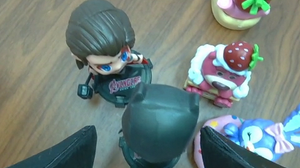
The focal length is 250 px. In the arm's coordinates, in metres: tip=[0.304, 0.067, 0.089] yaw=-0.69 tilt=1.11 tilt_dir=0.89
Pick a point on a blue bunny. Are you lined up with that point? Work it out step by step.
Blue bunny: at (285, 133)
Going straight down, the gripper lands at: (147, 132)
Gap right in the image: about 0.098 m
Gap up in the image: about 0.002 m
Image right, in the arm's axes = (cos(yaw), sin(yaw)) = (cos(-0.69), sin(-0.69)) = (0.771, -0.637)
Image up, in the arm's axes = (-sin(yaw), cos(yaw)) = (0.637, 0.771)
Move = gap right * image right + gap up * image up = 0.098 * (0.771, -0.637) + 0.002 * (0.637, 0.771) = (0.077, -0.061) m
Target = tip + move = (0.304, 0.067) + (0.077, -0.061) = (0.381, 0.006) m
Distance to move = sqrt(0.077^2 + (-0.061)^2) = 0.098 m
Lined up (within 0.02 m)? 0.098 >= 0.02, so no
